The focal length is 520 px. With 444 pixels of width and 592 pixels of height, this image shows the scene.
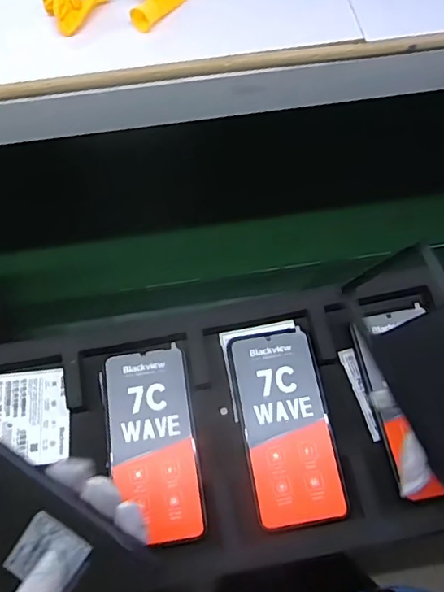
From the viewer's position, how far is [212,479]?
0.443m

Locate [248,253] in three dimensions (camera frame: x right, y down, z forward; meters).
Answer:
(0.048, -0.077, 0.932)

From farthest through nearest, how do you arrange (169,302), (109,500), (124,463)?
1. (169,302)
2. (124,463)
3. (109,500)

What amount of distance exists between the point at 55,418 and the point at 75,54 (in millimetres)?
791

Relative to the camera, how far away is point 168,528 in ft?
1.384

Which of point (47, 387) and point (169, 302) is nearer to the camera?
point (47, 387)

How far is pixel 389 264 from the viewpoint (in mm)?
390

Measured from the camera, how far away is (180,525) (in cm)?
42.4

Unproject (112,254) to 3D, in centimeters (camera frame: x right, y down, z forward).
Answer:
(-19.5, -7.3, 91.8)

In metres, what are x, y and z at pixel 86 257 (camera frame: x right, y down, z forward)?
(-0.238, -0.068, 0.902)

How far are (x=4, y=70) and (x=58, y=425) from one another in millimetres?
778

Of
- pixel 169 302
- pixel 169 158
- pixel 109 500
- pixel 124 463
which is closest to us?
pixel 109 500

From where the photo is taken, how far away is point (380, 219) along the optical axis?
2.767ft

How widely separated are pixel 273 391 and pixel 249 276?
1.162 ft

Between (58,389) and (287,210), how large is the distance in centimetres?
54.2

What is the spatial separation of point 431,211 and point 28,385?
671 millimetres

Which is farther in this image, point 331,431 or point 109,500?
point 331,431

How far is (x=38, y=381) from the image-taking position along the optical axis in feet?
1.593

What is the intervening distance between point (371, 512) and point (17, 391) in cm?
32.8

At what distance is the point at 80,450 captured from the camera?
1.517 feet

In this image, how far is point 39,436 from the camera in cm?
46.6

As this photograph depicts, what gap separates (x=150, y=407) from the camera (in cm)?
46.3
